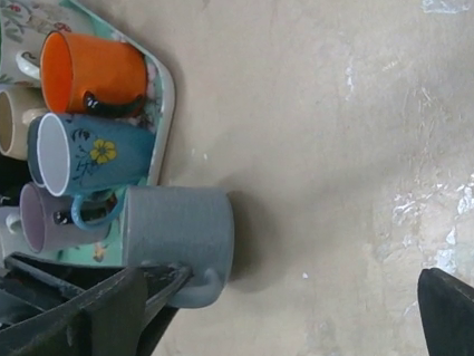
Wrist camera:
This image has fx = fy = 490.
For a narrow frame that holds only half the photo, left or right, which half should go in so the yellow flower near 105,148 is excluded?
Right
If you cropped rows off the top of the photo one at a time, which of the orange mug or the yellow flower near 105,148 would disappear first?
The orange mug
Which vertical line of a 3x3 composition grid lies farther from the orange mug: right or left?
Right
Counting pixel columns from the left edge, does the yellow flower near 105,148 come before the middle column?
Yes
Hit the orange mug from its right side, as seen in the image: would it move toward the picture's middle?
No
